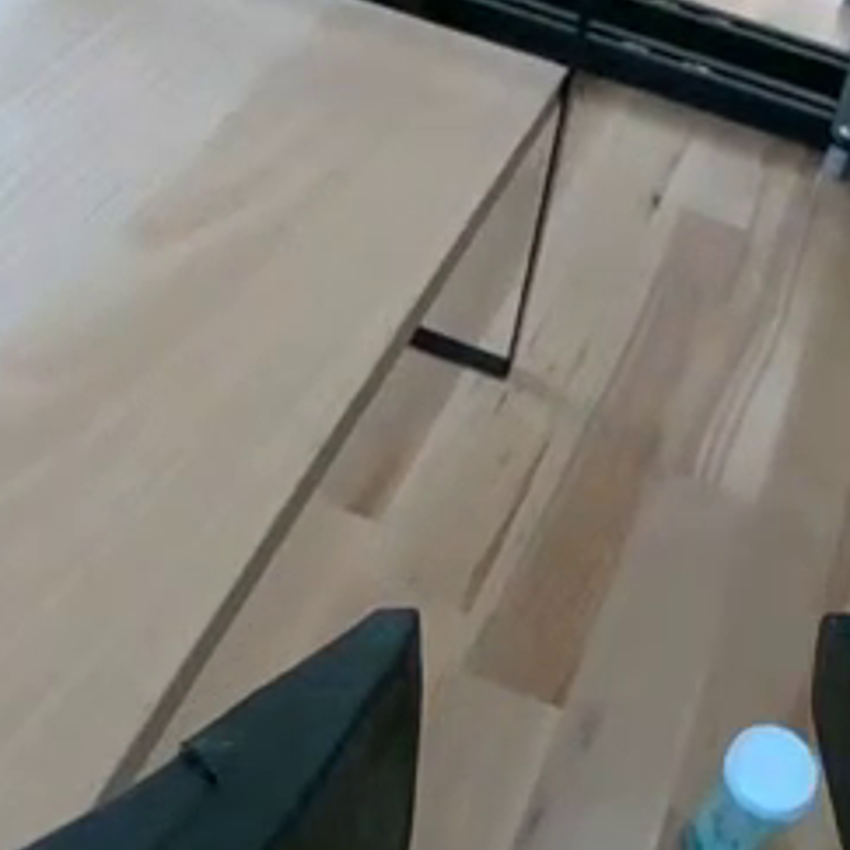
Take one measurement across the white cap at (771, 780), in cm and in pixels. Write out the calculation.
Real size: about 2.7 cm
Endpoints: (771, 725), (771, 820)
Size in the image = 820 - 725 = 95 px
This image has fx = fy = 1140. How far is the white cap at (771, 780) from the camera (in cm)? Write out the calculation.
Depth = focal length * real size / size in the image = 1140 * 2.7 / 95 = 32.4 cm
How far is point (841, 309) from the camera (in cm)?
54.4
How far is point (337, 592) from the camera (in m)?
0.41
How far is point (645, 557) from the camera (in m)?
0.44
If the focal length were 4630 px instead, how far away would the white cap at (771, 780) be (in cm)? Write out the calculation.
Depth = focal length * real size / size in the image = 4630 * 2.7 / 95 = 131.6 cm
